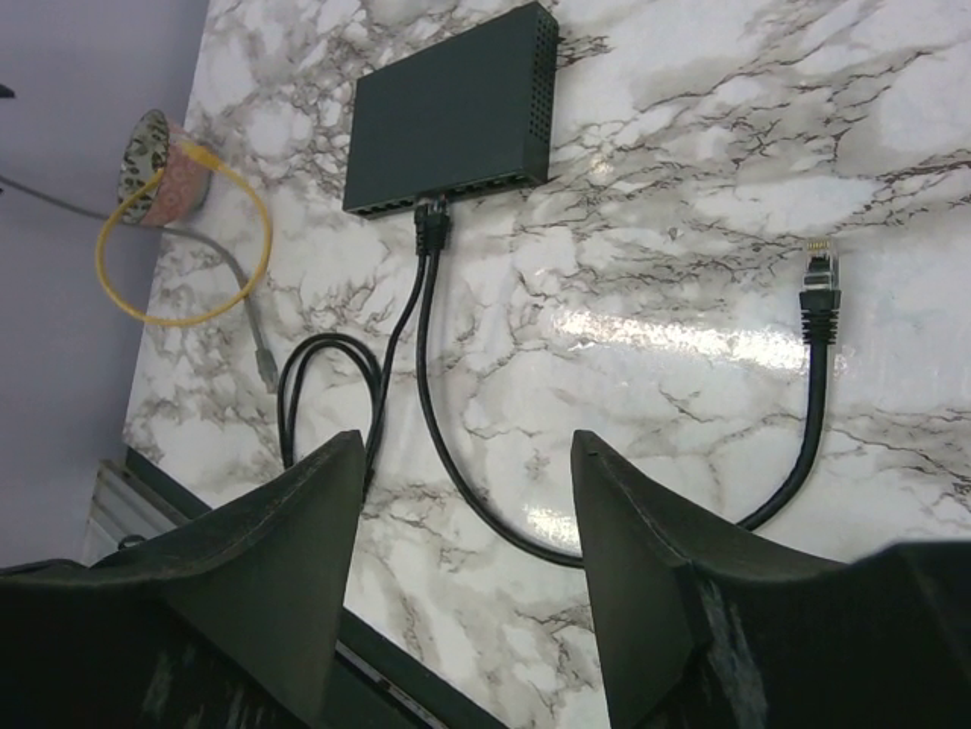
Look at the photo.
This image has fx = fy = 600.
Q: Which way should I jog the tool to line it up with the switch seen at (449, 107), left or right? Reply in plain English.
A: Left!
Q: I need to line up with the plug seen at (430, 222). How far sideways? Reply in plain English.
A: 3.0 centimetres left or so.
Q: How far is it, along the gripper's heading, from the fingertips to the switch seen at (449, 107)? Reply in plain English.
A: I'd say 27.6 centimetres.
